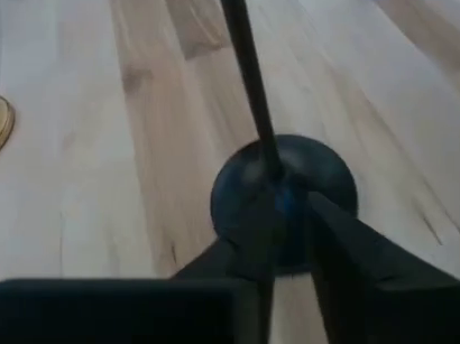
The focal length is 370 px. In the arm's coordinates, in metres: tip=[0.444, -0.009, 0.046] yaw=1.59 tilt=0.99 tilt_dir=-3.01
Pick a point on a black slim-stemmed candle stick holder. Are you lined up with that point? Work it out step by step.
Black slim-stemmed candle stick holder: at (279, 182)
Spot straight below the gripper: (306, 264)
Error right in the picture ≈ -0.007 m
Error up in the picture ≈ 0.029 m
Picture right, in the arm's axes = (cos(yaw), sin(yaw)) = (cos(1.59), sin(1.59)) = (-0.019, 1.000)
Picture up, in the arm's axes = (-sin(yaw), cos(yaw)) = (-1.000, -0.019)
Move = error right * picture right + error up * picture up = -0.007 * (-0.019, 1.000) + 0.029 * (-1.000, -0.019) = (-0.029, -0.008) m
Target = tip + move = (0.444, -0.009) + (-0.029, -0.008) = (0.415, -0.017) m
Distance to move = sqrt((-0.029)^2 + (-0.008)^2) = 0.030 m
Lined up (within 0.02 m)? 0.030 >= 0.02, so no
